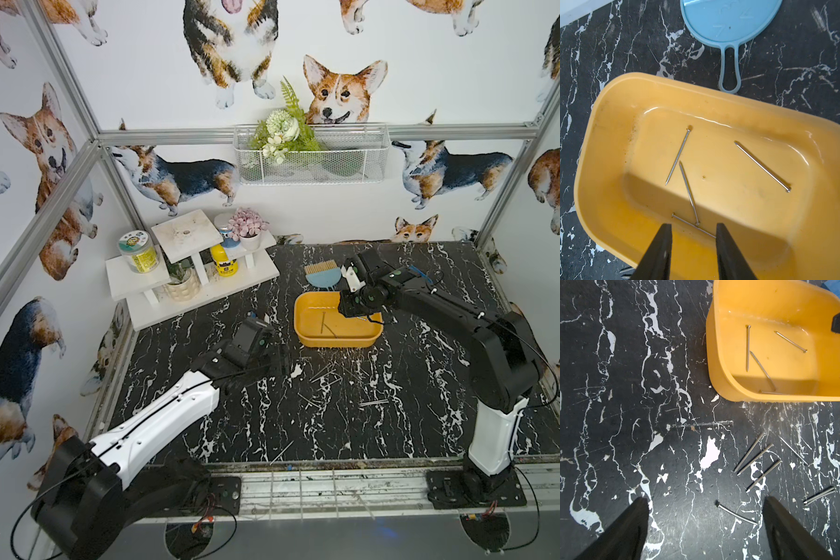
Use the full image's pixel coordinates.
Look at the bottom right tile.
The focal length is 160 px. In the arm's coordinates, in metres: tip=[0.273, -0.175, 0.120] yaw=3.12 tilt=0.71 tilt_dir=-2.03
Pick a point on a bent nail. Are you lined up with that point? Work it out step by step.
Bent nail: at (736, 515)
Going straight down, the gripper lands at: (677, 474)
Error right in the picture ~ 0.080 m
Error up in the picture ~ -0.054 m
Picture right, in the arm's axes = (cos(yaw), sin(yaw)) = (cos(3.12), sin(3.12)) = (-1.000, 0.022)
Picture up, in the arm's axes = (-sin(yaw), cos(yaw)) = (-0.022, -1.000)
Move = error right * picture right + error up * picture up = 0.080 * (-1.000, 0.022) + (-0.054) * (-0.022, -1.000) = (-0.079, 0.056) m
Goal = tip + move = (0.273, -0.175) + (-0.079, 0.056) = (0.194, -0.119) m
Length of the move = sqrt((-0.079)**2 + 0.056**2) = 0.097 m
Lined up (within 0.02 m)? 0.097 >= 0.02, so no
